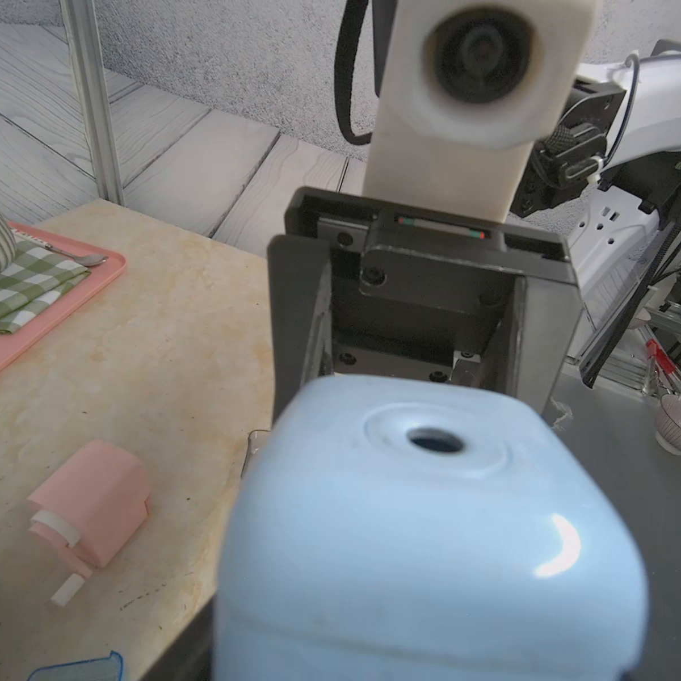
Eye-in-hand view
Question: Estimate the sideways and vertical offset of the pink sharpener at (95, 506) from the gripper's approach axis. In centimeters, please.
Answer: It's 20.8 cm to the left and 13.3 cm down.

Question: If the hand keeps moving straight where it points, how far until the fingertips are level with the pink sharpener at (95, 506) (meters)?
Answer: 0.147 m or so.

